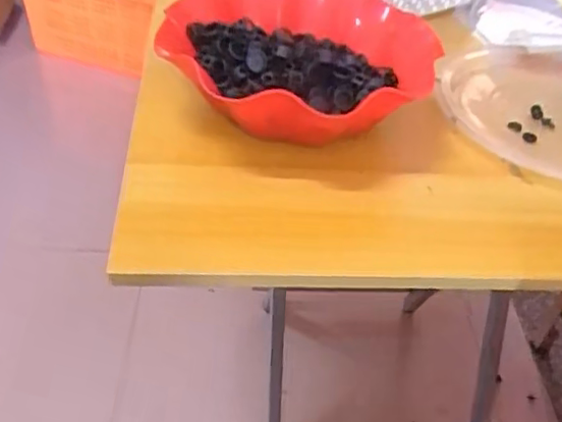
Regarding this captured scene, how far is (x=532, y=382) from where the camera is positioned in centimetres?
102.5

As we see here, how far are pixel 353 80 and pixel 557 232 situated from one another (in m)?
0.201

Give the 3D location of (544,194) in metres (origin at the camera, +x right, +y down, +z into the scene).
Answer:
(0.216, -0.013, 0.509)

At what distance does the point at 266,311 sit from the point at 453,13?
1.889ft

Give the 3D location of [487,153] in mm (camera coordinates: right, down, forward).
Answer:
(179, -49, 543)

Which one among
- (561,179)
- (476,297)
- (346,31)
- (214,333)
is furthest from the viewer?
(214,333)

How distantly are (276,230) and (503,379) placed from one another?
745 mm

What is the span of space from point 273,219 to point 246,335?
773 mm

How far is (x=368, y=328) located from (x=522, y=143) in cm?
62.6

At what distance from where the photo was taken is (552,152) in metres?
0.567

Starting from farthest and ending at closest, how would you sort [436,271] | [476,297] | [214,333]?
[214,333]
[476,297]
[436,271]

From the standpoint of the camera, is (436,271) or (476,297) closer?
(436,271)

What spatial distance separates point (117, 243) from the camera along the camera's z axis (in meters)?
0.423

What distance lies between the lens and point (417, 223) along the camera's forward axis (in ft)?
1.506

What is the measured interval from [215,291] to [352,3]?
64.6cm

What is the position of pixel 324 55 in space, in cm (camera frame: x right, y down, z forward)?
(3.6, -12.7, 52.4)

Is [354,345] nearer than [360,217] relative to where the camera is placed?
No

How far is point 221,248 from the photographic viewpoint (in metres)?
0.411

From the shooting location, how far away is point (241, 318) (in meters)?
1.158

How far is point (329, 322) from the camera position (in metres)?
1.122

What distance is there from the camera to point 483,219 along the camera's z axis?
475 millimetres

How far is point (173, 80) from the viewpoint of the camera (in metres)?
0.543

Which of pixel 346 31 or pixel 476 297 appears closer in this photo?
pixel 346 31
